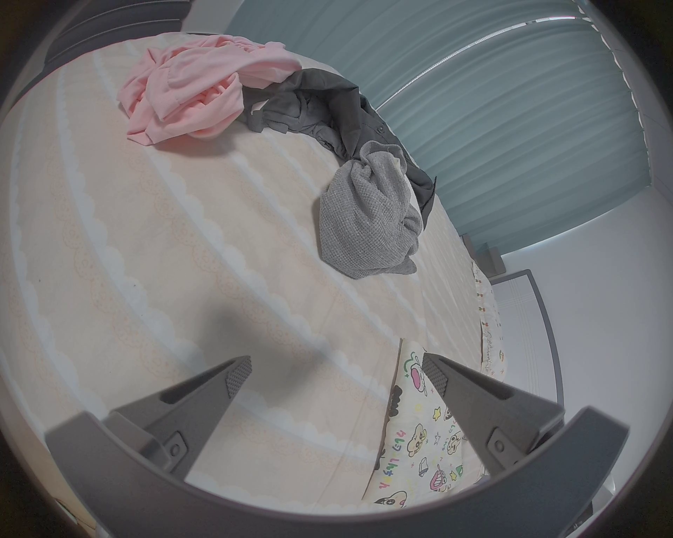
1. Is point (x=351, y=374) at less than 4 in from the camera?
no
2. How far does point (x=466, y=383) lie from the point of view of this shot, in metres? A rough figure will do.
around 0.06 m
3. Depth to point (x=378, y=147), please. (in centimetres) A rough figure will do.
around 23 cm
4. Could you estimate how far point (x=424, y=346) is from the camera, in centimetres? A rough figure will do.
around 30 cm
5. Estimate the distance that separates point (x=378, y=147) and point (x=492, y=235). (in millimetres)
around 1797 mm
